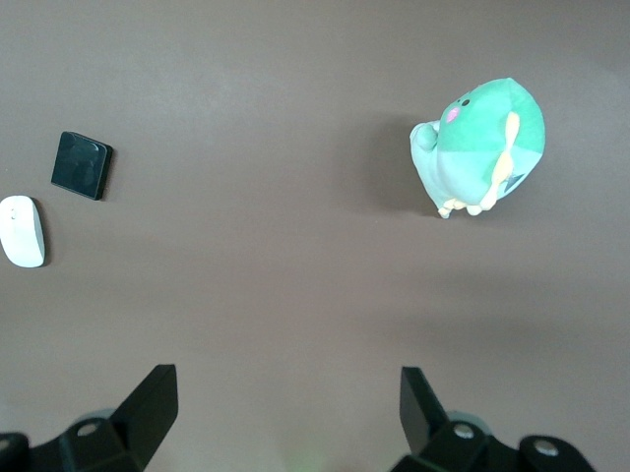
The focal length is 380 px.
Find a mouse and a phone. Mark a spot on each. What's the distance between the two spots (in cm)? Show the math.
Mouse: pixel (23, 231), depth ≈ 57.9 cm
Phone: pixel (81, 165), depth ≈ 56.0 cm
Gap across the image ≈ 14.1 cm
Depth gap = 57.9 − 56.0 = 1.9 cm
Distance = √(gap across the image² + depth gap²) = √(14.1² + 1.9²) = 14.2 cm
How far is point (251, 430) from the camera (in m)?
0.641
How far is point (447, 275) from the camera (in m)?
0.570
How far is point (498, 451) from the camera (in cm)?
10.2
